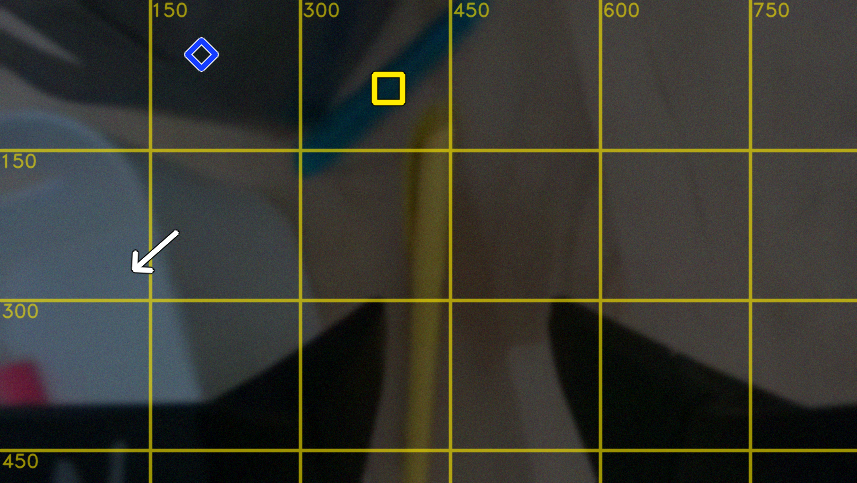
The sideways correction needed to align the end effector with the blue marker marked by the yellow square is 0.025m left.
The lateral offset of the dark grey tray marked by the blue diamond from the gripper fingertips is 0.057m left.
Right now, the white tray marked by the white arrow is 0.140m from the gripper tips.
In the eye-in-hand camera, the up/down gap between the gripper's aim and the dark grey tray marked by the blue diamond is 0.062m up.
